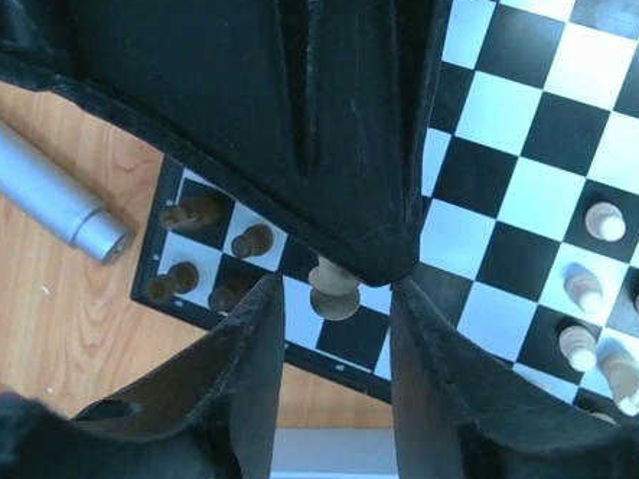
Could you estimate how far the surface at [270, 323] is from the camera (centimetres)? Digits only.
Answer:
11.6
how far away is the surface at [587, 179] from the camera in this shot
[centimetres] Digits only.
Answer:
27.9
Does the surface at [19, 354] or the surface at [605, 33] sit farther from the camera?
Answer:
surface at [19, 354]
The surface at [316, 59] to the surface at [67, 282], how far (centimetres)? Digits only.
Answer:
32.7
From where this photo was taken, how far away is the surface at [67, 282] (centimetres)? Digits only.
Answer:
38.4
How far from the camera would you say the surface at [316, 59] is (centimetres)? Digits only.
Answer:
9.9
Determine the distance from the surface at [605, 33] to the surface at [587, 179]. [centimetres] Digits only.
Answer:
6.5
